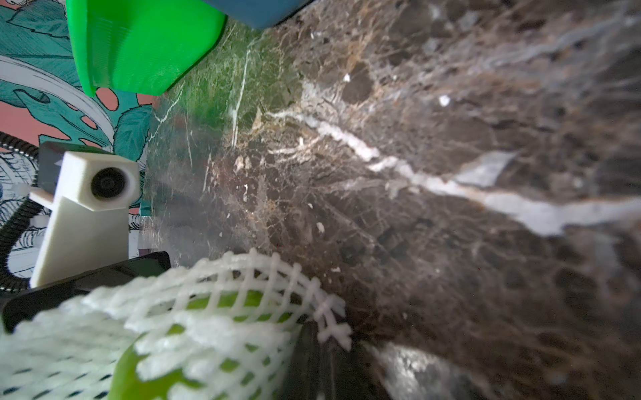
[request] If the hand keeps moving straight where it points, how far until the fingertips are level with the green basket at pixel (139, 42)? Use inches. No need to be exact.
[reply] approximately 7 inches
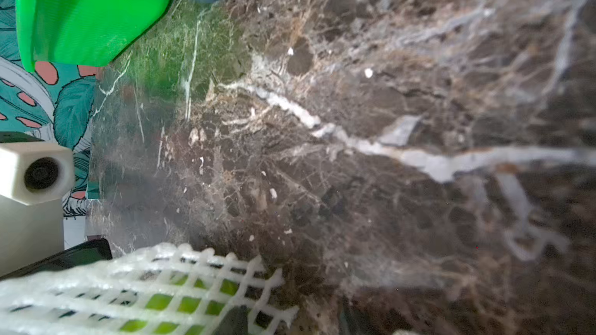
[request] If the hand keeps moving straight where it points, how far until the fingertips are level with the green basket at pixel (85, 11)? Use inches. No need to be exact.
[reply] approximately 8 inches
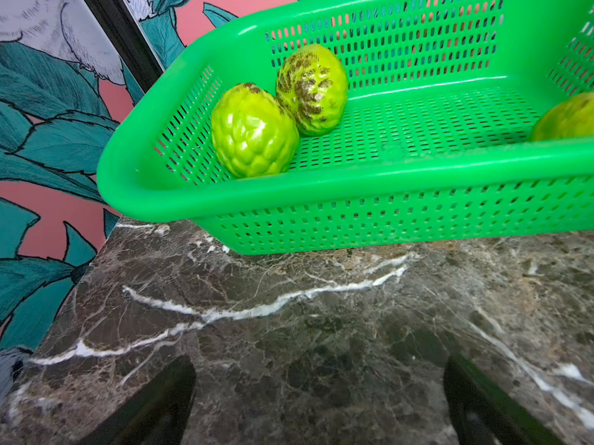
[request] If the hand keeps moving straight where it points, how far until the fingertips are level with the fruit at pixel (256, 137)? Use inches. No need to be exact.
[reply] approximately 5 inches
